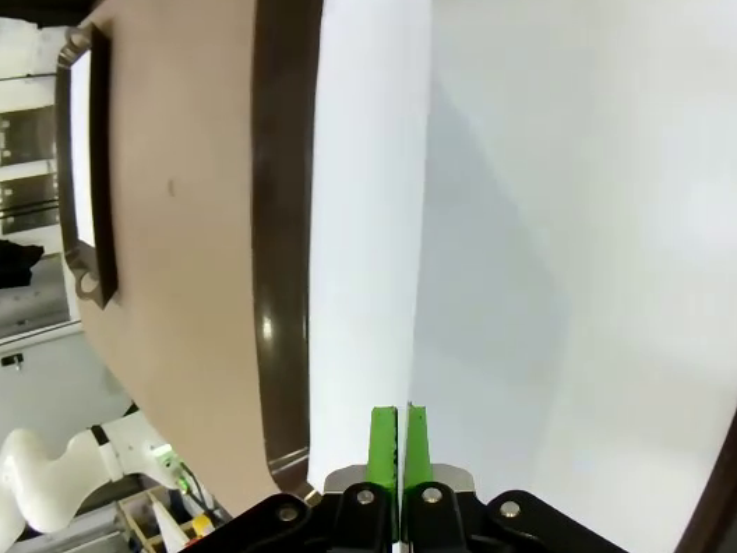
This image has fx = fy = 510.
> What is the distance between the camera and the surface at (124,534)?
3.59 m
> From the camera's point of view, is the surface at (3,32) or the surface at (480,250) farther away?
the surface at (3,32)
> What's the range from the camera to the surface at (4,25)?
1.49 m
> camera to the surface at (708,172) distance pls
0.13 m
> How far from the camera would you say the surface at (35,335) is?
3.88 m
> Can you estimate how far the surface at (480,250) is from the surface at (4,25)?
2.27 m
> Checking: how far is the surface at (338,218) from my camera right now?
0.27 m
